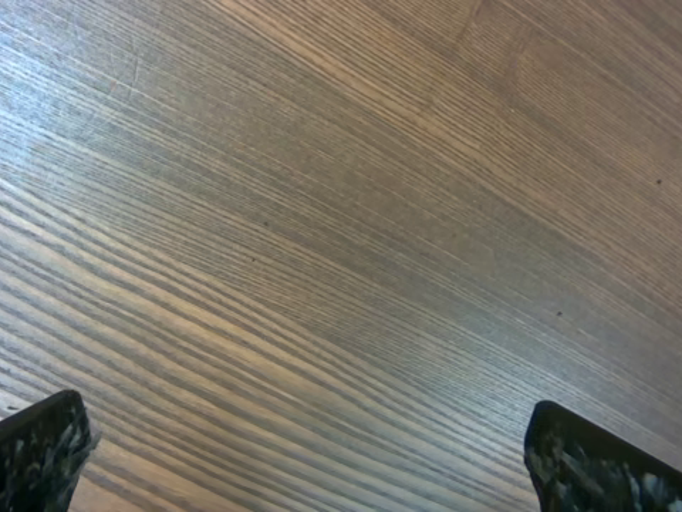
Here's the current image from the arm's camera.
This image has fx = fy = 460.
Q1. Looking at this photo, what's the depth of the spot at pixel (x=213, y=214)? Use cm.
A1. 22.5 centimetres, roughly.

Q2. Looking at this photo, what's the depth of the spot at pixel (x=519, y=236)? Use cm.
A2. 28.1 centimetres, roughly.

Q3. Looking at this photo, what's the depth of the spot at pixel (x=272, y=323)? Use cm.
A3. 23.5 centimetres, roughly.

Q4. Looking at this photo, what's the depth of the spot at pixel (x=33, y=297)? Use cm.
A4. 20.0 centimetres, roughly.

